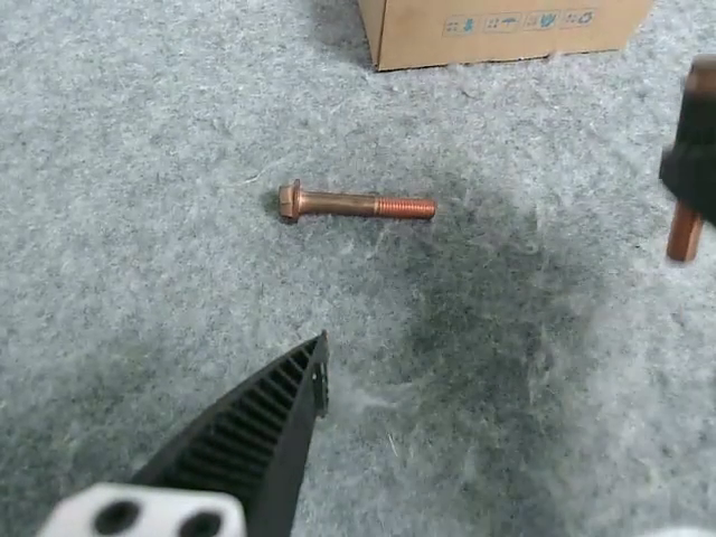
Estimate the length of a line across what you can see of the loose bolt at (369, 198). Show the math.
Actual size ≈ 6.9 cm
Opposite edges: (279, 199), (423, 198)
Size in pixels = √((423 − 279)² + (199 − 198)²) = 144 px
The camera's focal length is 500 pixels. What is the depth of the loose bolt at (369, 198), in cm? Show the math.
Depth = focal length × actual size / size in pixels = 500 × 6.9 / 144 = 24.0 cm
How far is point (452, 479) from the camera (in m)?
0.20
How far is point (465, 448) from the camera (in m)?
0.20
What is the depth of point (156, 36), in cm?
29.5
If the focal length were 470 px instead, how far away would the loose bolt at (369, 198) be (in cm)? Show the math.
Depth = focal length × actual size / size in pixels = 470 × 6.9 / 144 = 22.5 cm
